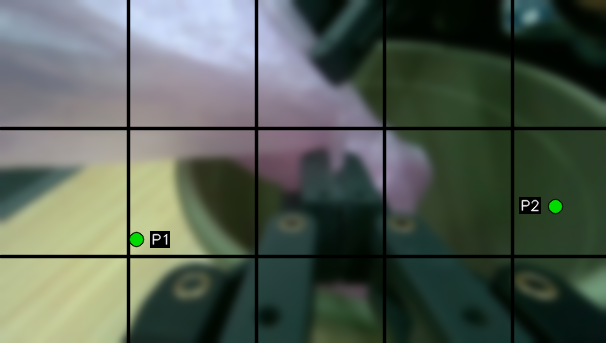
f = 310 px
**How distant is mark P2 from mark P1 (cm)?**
About 39.4 cm

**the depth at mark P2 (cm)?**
About 17.6 cm

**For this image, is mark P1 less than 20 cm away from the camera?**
Nope

